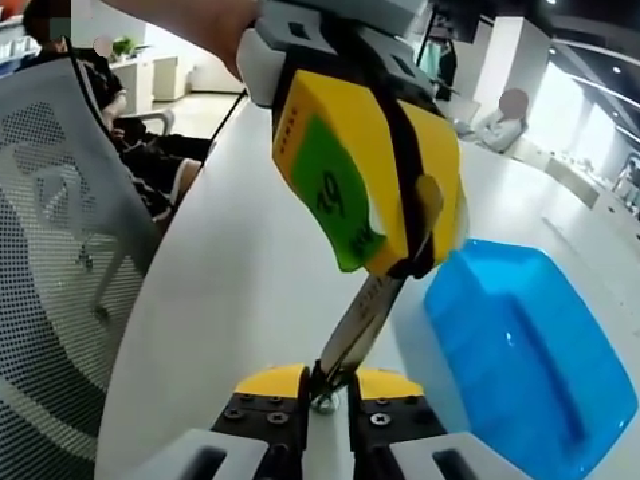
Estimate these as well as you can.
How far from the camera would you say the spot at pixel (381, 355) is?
15.0 centimeters
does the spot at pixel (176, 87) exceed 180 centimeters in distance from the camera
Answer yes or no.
yes
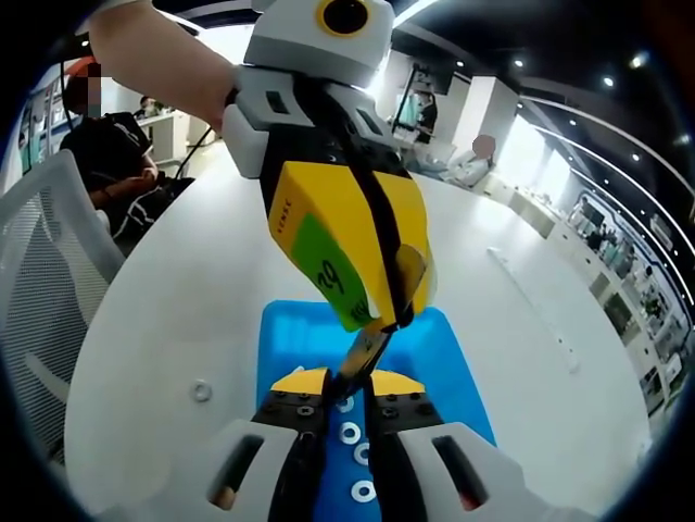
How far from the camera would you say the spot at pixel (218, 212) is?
27.3 centimeters
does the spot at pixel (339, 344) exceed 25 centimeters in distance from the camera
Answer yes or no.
no
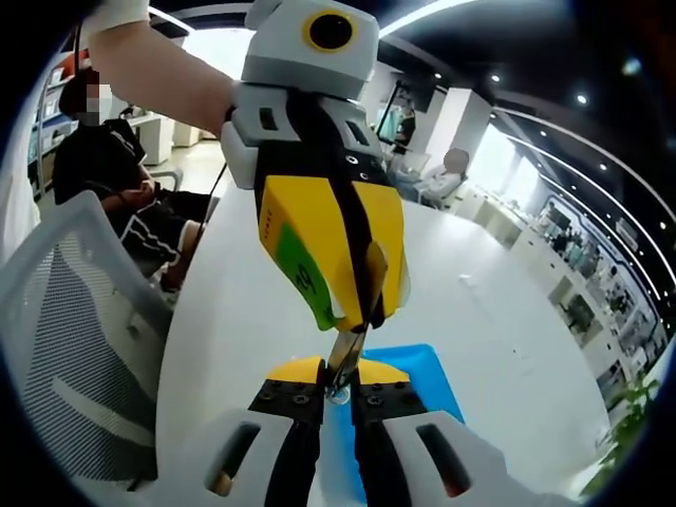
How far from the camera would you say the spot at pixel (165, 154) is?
220.5 centimeters
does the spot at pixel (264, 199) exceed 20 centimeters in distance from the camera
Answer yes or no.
no
